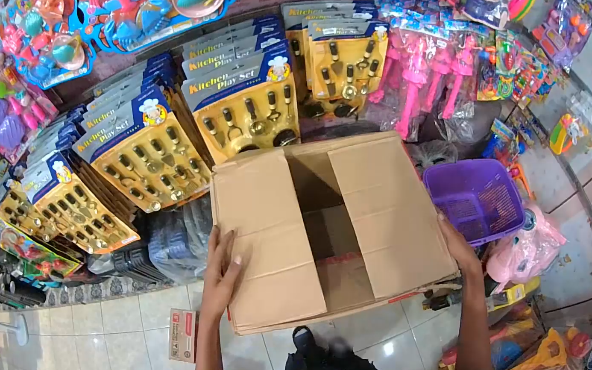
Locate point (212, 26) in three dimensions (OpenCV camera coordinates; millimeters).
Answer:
(-257, -486, 667)

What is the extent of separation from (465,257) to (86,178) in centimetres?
98.6

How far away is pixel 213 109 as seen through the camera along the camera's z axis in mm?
634

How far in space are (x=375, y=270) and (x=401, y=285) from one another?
5.6cm

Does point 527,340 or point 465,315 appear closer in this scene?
point 465,315

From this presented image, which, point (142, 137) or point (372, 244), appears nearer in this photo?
point (372, 244)

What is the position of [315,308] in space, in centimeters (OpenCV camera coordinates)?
(3.0, 19.6, 38.5)

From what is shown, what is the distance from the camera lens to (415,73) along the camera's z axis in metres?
0.671

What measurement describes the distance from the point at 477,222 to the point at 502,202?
0.448 ft

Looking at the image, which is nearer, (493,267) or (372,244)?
(372,244)

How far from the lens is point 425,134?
141.1cm

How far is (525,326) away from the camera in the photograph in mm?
840

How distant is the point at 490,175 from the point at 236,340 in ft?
5.306

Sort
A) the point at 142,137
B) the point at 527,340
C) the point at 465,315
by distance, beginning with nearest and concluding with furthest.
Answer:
1. the point at 465,315
2. the point at 142,137
3. the point at 527,340

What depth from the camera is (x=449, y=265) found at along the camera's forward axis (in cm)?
42.3

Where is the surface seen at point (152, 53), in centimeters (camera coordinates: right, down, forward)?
(-45.6, -42.2, 66.9)

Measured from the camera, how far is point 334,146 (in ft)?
1.930

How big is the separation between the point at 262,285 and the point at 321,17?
665mm

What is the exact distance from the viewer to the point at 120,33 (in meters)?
0.311

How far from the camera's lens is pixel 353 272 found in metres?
0.507

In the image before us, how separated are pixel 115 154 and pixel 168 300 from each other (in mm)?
1318

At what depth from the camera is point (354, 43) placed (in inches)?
24.58

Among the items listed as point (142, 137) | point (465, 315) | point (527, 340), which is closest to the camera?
point (465, 315)
